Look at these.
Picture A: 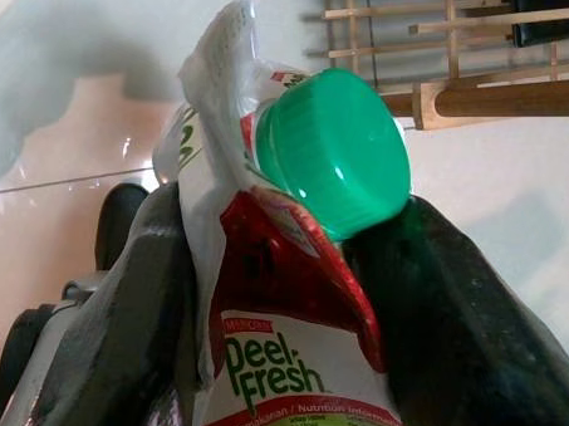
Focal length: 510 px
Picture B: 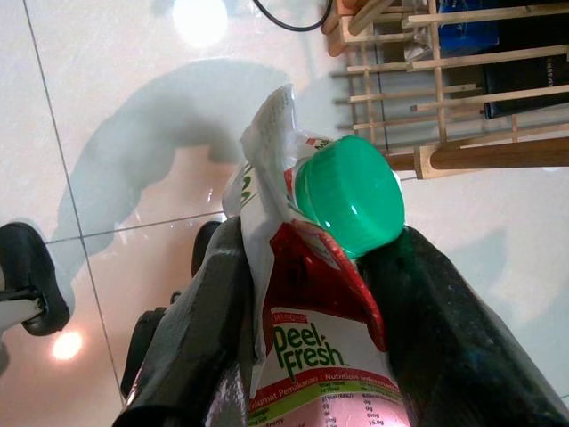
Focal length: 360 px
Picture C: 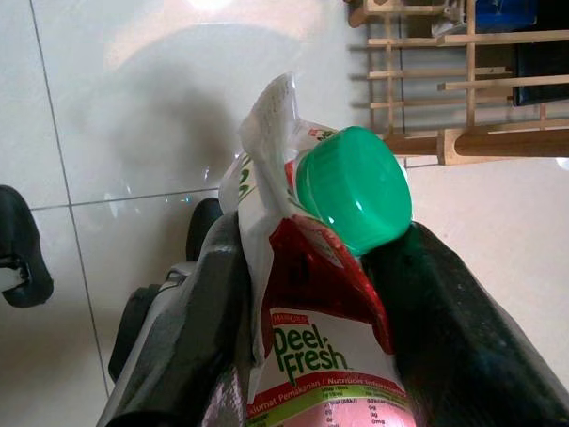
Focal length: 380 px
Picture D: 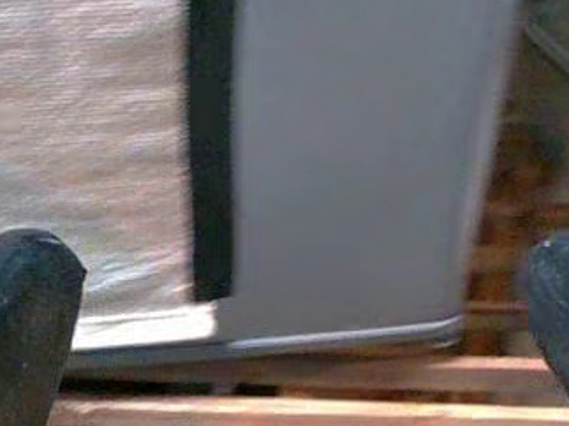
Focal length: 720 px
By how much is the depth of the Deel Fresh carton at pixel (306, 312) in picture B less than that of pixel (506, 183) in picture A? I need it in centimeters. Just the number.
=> 65.0
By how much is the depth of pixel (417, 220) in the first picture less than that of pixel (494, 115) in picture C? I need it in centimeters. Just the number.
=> 58.5
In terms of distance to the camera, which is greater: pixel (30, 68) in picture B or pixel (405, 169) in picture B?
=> pixel (30, 68) in picture B
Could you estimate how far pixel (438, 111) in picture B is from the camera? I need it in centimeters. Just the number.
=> 41.2
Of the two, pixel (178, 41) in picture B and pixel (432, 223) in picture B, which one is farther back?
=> pixel (432, 223) in picture B
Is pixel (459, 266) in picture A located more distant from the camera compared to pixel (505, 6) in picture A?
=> no
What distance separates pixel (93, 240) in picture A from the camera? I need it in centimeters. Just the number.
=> 62.8
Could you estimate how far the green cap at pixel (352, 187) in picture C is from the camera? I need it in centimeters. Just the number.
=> 7.1
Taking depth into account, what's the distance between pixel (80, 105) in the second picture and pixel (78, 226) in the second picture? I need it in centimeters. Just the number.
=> 20.1
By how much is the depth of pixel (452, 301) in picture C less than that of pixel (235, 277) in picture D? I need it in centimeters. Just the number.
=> 19.2
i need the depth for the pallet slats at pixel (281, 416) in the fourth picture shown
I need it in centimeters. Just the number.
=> 27.5
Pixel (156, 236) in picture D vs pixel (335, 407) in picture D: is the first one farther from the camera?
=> no
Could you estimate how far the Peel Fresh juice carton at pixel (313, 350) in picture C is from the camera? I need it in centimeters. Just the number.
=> 8.6
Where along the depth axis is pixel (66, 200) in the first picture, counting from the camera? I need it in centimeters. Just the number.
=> 60.7
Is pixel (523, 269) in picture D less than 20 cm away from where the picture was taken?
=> yes
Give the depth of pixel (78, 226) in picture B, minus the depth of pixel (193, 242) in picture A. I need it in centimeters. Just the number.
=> 53.6
